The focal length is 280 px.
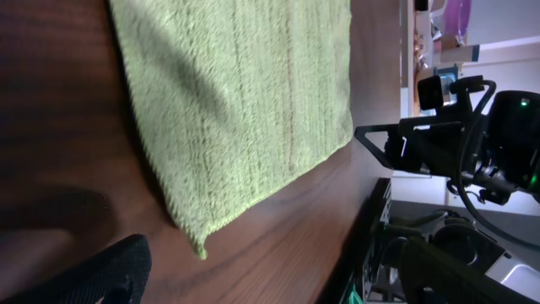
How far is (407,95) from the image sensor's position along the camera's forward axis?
1.08 metres

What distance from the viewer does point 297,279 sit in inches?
9.57

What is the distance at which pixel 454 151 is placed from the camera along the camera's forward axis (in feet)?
0.92

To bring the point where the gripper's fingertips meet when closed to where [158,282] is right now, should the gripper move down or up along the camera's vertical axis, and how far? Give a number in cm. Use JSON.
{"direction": "down", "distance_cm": 2.3}

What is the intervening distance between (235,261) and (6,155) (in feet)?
0.40

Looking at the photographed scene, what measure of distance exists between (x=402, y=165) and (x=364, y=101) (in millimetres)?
125

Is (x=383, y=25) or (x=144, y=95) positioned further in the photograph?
(x=383, y=25)

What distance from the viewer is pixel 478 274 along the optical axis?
6.7cm

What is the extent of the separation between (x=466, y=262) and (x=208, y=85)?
1.238 feet

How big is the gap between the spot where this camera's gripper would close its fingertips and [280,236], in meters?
0.12

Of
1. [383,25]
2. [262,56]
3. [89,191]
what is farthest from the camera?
[383,25]

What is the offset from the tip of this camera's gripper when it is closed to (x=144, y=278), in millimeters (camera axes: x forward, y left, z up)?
(-2, 43, -10)

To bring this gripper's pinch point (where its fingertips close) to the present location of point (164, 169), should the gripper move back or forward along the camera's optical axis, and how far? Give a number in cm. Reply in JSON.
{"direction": "forward", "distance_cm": 2.3}

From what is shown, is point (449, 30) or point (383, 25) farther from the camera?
point (449, 30)

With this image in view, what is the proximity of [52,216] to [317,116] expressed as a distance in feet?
0.71

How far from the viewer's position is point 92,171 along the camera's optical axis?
94 mm

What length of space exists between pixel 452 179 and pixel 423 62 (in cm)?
104.2

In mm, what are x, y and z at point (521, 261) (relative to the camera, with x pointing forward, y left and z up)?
(325, -298, -130)

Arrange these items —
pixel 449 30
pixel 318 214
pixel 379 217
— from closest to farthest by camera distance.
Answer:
pixel 318 214 → pixel 379 217 → pixel 449 30

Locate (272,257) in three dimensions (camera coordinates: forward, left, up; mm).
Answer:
(203, 0, -78)

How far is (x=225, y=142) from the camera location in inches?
5.86

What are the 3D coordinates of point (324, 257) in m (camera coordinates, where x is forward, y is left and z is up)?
(0.300, -0.058, -0.115)

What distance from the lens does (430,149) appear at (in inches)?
11.40

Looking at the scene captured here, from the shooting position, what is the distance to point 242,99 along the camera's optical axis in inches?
6.35

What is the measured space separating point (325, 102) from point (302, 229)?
0.405 ft

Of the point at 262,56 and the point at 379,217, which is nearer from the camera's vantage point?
the point at 262,56

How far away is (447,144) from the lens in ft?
0.94
